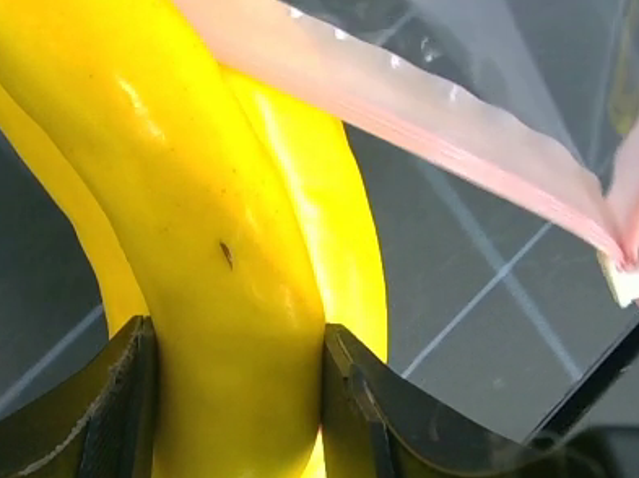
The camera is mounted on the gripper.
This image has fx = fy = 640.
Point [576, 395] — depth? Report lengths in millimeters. 304 millimeters.
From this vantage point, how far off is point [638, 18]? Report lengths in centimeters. 28.2 centimeters.
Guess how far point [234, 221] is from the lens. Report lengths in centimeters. 11.7 centimeters.
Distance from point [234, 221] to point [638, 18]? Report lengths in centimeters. 23.9 centimeters.
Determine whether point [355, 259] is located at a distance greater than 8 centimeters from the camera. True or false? True.
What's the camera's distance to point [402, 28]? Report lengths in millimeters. 243 millimeters.
